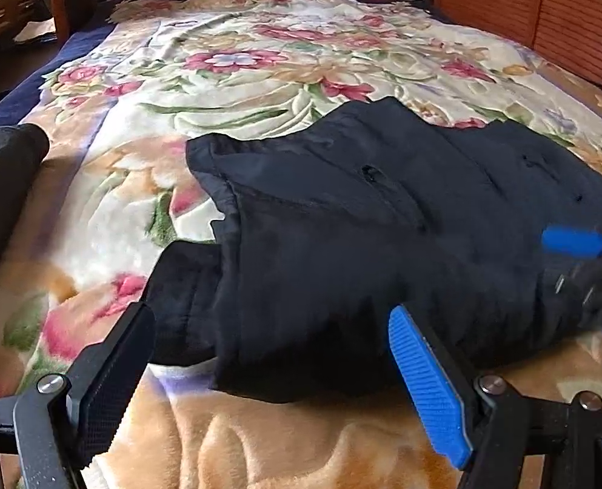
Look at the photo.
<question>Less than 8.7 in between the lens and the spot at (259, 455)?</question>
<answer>yes</answer>
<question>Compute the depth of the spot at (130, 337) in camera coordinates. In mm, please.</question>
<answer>That's 90 mm.</answer>
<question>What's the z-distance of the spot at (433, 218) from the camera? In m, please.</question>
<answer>Maybe 0.285 m.</answer>
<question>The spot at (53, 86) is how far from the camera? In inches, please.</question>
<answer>21.0 in, roughly.</answer>
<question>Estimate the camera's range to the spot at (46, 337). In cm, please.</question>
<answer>Somewhere near 18.5 cm.</answer>
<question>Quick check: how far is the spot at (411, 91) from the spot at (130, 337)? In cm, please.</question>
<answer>59.2 cm or so.</answer>
